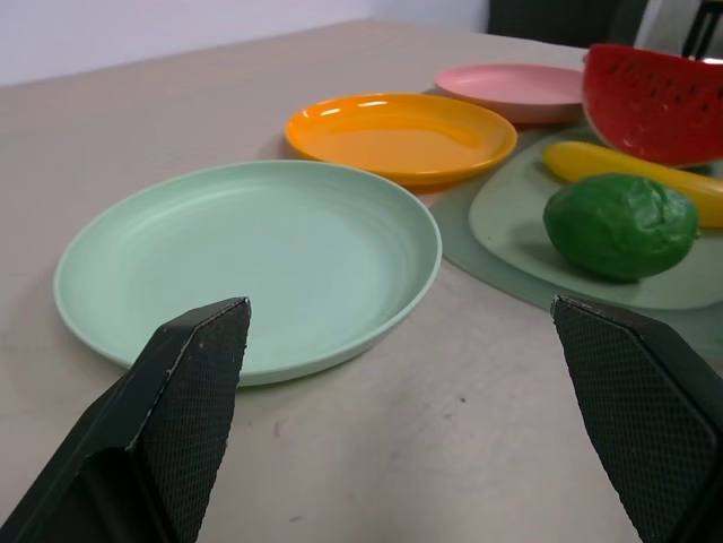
Operator: How far does the camera sit from the surface at (599,249) in inches? No need to be exact. Number only.
Robot: 8
Operator: How far does the camera sit from the surface at (200,359) in inches? No need to be exact. Number only.
Robot: 3
Operator: How far does the camera sit from the surface at (717,200) in inches? No need to be exact. Number only.
Robot: 10
Operator: How far does the camera sit from the surface at (133,140) in inches? No need to be exact. Number only.
Robot: 16
Operator: How far does the camera sit from the surface at (343,480) in inches? No need to be exact. Number only.
Robot: 6
Operator: How far does the camera sit from the surface at (103,283) in inches? No need to be exact. Number only.
Robot: 9
Operator: Between the surface at (343,480) and the surface at (200,359), how far is it in inches? No need to be exact. Number only.
Robot: 4
